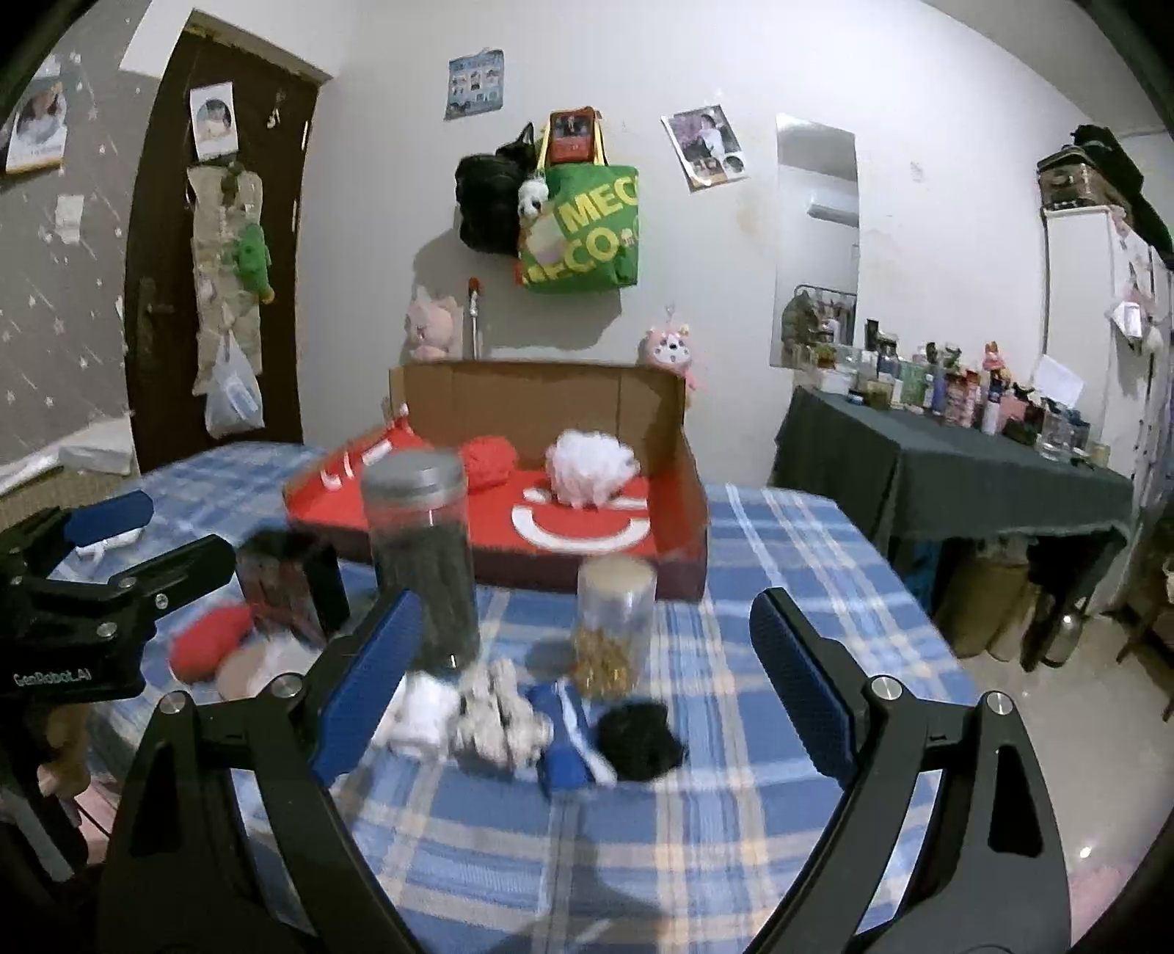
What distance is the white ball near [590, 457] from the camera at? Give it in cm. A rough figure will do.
47

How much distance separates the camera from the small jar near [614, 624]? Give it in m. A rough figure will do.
0.21

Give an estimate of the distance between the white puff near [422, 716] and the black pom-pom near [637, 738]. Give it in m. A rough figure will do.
0.11

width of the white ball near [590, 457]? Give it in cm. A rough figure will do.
10

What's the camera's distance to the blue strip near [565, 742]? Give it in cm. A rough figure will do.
19

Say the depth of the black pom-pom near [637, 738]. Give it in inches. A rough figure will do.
7

